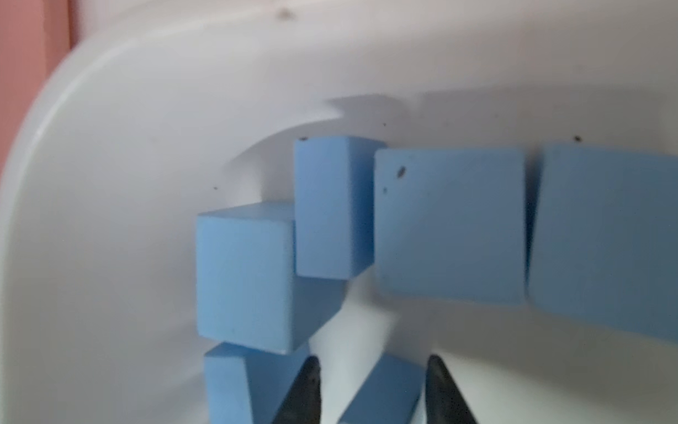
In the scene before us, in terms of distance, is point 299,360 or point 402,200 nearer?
point 402,200

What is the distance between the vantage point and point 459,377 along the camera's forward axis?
0.353 ft

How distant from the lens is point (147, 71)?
0.066 m

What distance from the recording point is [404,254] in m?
0.079

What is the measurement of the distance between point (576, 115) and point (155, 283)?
0.112 metres

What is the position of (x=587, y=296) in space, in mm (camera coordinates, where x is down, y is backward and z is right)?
(14, -66, 45)

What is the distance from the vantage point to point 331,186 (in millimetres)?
85

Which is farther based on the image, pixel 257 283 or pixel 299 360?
pixel 299 360

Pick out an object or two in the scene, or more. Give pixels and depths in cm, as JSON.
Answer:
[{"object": "white tray", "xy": [33, 181], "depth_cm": 7.6}]

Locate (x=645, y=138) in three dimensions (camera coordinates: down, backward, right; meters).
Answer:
(-0.016, -0.078, 0.071)

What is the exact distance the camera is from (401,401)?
9.7 centimetres

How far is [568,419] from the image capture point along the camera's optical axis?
9.7cm

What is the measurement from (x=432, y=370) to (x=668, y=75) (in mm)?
83

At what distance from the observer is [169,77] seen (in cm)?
6.9

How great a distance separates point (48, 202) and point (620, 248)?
10.8cm

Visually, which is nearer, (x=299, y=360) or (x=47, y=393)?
(x=47, y=393)

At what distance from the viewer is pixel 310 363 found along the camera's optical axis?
9.4cm

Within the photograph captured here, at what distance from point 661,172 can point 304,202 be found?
0.070 metres
